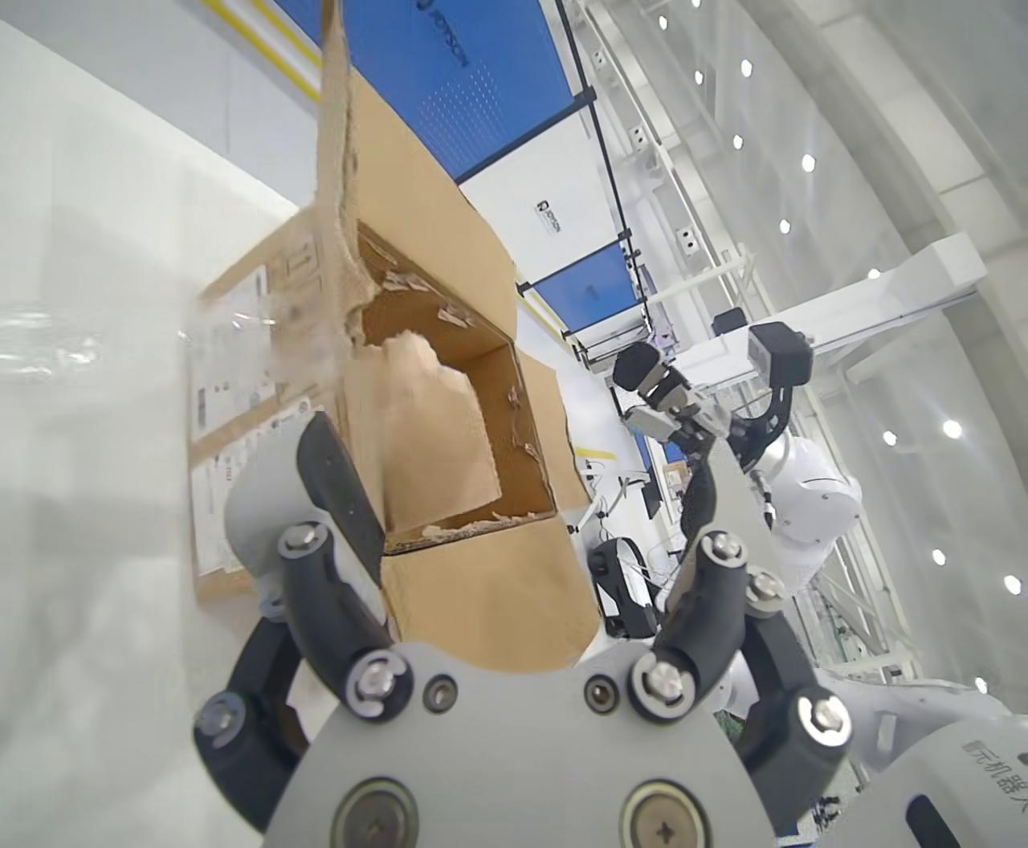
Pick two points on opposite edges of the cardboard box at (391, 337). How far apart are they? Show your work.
Real size: about 33.8 cm
Opposite edges: (191, 348), (515, 331)
Size in pixels = sqrt((515 - 191)^2 + (348 - 331)^2) = 324 px
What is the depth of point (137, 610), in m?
0.216
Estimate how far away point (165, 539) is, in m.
0.241
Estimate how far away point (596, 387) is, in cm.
616.7
